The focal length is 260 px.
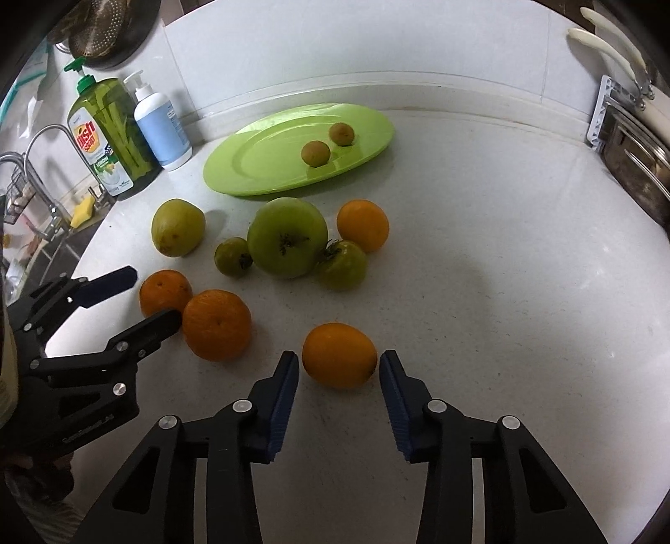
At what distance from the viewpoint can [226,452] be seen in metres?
0.054

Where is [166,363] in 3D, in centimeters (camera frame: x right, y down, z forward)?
(-12.0, 5.3, 14.7)

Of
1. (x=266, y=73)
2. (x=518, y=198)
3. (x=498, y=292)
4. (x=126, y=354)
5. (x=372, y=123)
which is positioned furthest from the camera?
(x=266, y=73)

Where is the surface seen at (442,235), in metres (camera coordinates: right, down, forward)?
(0.074, -0.037, 0.172)

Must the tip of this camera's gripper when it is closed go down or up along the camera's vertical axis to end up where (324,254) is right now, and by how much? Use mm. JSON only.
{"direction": "up", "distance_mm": 56}

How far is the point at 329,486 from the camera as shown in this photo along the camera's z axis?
10.0 centimetres

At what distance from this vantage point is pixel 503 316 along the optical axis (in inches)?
5.27

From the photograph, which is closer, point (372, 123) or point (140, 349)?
point (140, 349)

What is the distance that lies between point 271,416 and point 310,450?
0.056 meters

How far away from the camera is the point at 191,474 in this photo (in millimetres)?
54

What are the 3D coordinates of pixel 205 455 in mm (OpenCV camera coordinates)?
(-42, 54, 62)

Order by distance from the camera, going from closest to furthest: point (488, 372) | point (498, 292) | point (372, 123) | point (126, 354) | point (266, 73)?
point (126, 354), point (488, 372), point (498, 292), point (372, 123), point (266, 73)

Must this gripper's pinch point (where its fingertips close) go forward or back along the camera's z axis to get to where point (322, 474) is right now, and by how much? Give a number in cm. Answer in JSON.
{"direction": "back", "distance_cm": 2.6}

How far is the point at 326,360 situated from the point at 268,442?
51 millimetres

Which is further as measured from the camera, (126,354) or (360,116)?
(360,116)

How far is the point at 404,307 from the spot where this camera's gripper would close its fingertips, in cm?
4.8

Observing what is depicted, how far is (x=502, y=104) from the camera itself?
0.265m

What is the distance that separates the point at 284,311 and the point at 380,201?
4.53 inches

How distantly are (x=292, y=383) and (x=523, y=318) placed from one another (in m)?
0.139

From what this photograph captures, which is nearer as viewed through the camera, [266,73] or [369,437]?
[369,437]

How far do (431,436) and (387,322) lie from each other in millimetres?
82

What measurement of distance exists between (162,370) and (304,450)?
11.4cm

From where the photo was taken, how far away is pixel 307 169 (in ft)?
0.741

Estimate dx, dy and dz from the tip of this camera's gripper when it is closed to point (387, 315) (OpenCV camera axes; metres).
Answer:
(0.027, -0.020, 0.017)

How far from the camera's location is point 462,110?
29.2cm

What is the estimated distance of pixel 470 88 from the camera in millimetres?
260

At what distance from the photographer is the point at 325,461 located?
4.22 inches
